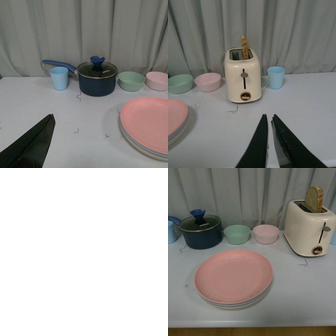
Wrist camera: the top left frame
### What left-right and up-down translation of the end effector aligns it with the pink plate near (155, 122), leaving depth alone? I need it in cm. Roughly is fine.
right: 18, then down: 24

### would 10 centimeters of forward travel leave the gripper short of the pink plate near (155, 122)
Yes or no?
yes

